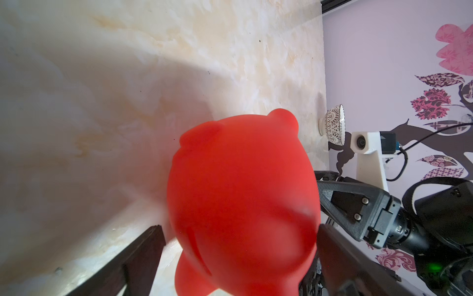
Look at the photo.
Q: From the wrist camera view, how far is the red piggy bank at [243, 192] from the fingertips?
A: The gap from the gripper tips to the red piggy bank at [243, 192] is around 0.030 m.
